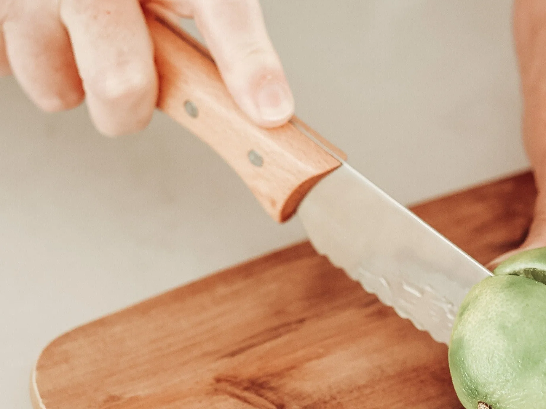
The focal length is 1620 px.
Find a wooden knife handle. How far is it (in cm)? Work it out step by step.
Position in the image: (231, 128)
Endpoints: (146, 15), (306, 192)
Span in pixels = sqrt((306 - 146)**2 + (192 - 15)**2) = 239 px
Real span ~ 7.4 cm
Depth = focal length * real span / span in pixels = 1620 * 7.4 / 239 = 50.2 cm
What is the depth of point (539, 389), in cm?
45.1
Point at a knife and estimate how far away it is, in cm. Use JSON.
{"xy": [389, 243], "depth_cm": 49.8}
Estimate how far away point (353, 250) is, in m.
0.51
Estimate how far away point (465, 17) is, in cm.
67.1
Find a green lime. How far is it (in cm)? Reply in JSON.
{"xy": [538, 342], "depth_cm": 44.9}
